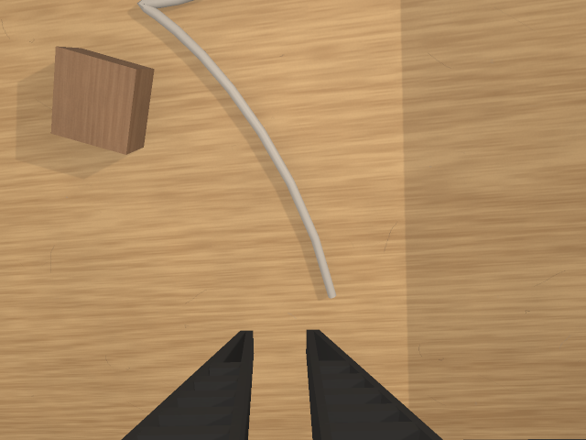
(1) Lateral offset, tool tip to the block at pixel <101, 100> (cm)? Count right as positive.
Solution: -8.6
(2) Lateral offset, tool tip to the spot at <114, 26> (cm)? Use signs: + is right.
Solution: -8.2
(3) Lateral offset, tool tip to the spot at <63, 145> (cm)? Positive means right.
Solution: -12.1
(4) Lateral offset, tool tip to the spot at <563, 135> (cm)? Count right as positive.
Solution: 14.3
